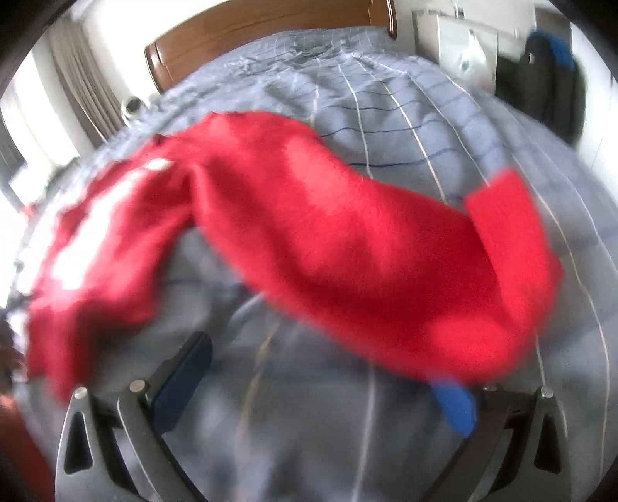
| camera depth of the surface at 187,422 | 8.4 cm |
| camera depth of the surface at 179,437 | 7.9 cm |
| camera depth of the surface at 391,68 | 32.5 cm |
